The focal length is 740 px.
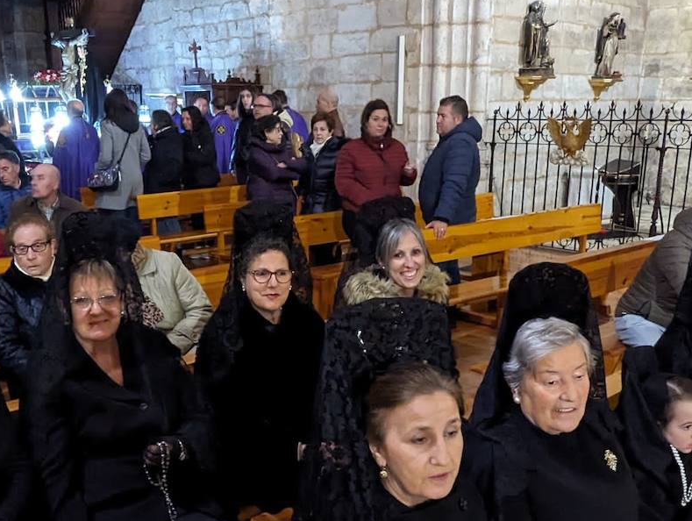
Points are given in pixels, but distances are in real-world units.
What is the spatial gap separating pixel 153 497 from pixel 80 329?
593mm

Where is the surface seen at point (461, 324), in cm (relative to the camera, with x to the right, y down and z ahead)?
(92, 52, 590)

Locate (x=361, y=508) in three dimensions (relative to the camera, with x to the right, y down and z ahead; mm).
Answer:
(32, 505, 1466)

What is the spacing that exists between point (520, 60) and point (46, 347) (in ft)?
27.8

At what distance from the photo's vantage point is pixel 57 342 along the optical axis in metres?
2.24

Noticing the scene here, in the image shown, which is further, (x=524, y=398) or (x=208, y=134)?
(x=208, y=134)

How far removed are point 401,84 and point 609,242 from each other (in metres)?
3.34

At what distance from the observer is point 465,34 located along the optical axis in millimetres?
9143

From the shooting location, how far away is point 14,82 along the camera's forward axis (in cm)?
1381

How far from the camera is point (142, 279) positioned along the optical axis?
3.49 m

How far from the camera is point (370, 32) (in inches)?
390

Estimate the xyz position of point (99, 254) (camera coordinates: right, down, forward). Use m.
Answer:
(-0.78, -0.02, 2.32)

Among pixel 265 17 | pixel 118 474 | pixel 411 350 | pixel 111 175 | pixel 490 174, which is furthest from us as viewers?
pixel 265 17

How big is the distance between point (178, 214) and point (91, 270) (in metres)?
4.67

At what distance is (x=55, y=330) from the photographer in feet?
7.37

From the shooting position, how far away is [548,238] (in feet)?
20.7

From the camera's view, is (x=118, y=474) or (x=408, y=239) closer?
(x=118, y=474)

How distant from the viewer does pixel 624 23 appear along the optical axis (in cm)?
1109

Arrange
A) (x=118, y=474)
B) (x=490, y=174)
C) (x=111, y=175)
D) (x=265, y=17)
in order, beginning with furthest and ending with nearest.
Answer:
(x=265, y=17), (x=490, y=174), (x=111, y=175), (x=118, y=474)

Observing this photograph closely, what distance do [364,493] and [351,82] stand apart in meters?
9.38

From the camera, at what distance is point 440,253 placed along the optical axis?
5.26 m

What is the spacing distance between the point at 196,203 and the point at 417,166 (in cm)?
337

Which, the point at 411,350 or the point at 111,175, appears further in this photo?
the point at 111,175
